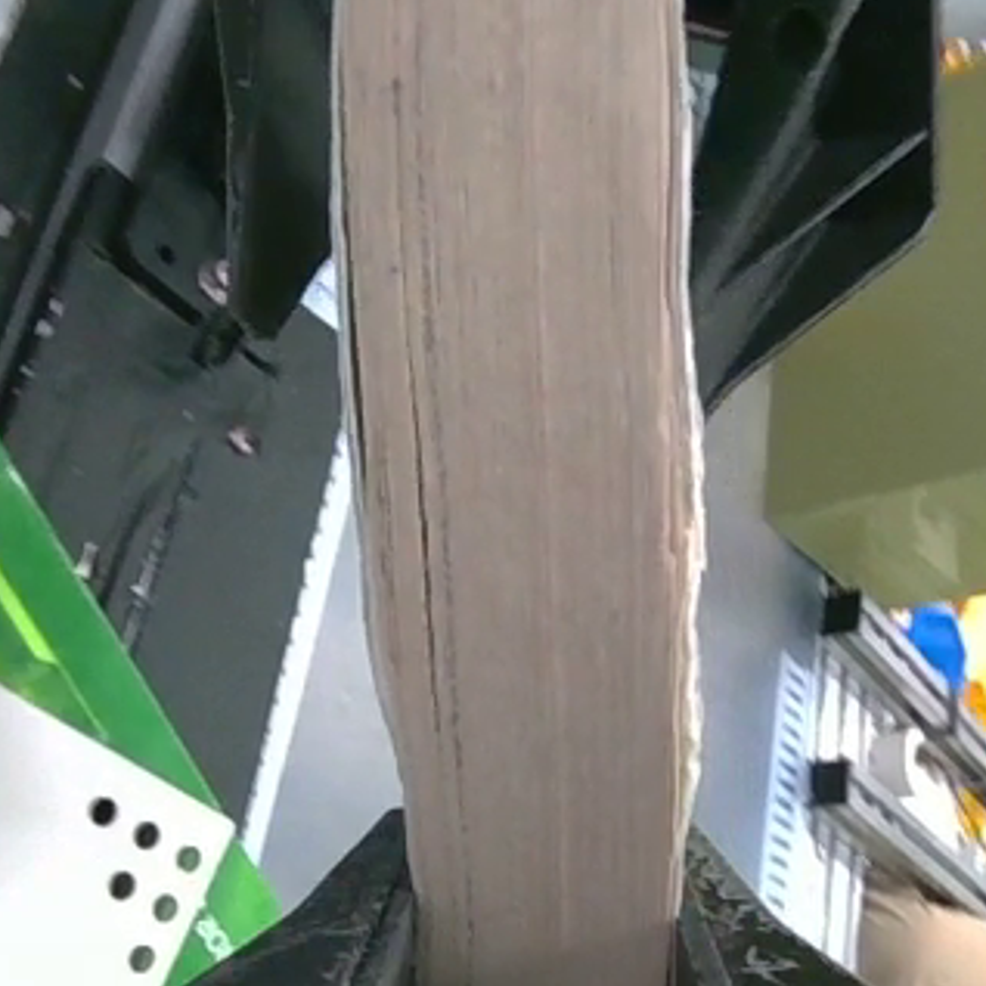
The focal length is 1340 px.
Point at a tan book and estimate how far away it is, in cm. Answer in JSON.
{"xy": [513, 209], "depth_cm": 10.0}
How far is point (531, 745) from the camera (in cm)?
10.8
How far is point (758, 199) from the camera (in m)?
0.213
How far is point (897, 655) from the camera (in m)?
0.858
